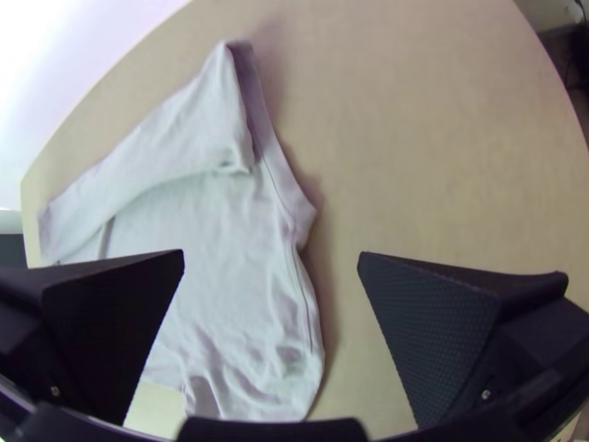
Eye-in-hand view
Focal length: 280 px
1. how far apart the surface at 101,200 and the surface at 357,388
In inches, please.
17.0 in.
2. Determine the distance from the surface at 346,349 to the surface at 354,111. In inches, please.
8.5 in.
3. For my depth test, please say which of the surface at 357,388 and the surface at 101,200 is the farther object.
The surface at 101,200.
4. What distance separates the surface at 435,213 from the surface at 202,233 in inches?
9.1 in.
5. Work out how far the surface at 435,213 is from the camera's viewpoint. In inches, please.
8.3 in.
